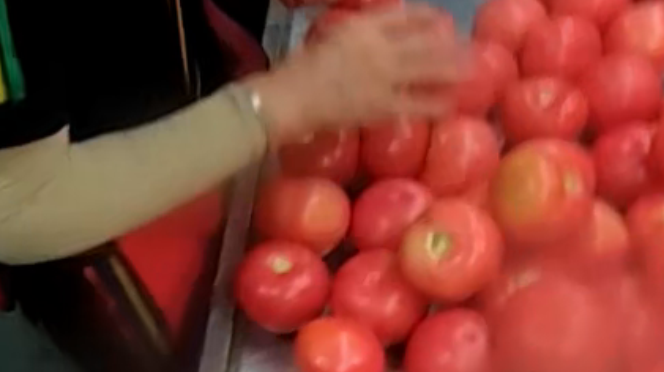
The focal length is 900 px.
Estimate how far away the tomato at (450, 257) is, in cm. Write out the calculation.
Opposite edges: (397, 248), (503, 248)
Physical size ~ 7.9 cm
Size in pixels = 503 - 397 = 106 px
Depth = focal length * physical size / size in pixels = 900 * 7.9 / 106 = 67.1 cm
